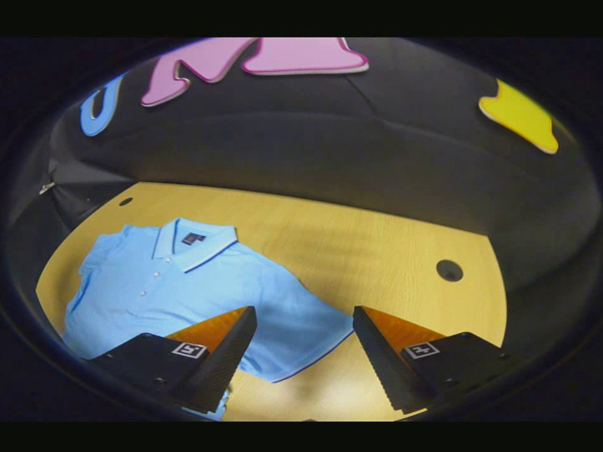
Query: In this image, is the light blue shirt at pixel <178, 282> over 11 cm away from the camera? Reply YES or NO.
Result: YES
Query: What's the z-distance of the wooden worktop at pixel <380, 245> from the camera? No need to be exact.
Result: 36 cm
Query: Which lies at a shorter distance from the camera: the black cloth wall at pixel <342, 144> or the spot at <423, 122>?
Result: the spot at <423, 122>
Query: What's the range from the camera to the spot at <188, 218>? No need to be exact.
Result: 42 cm
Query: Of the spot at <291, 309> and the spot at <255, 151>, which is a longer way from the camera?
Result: the spot at <255, 151>
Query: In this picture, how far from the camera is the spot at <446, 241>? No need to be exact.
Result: 36 cm
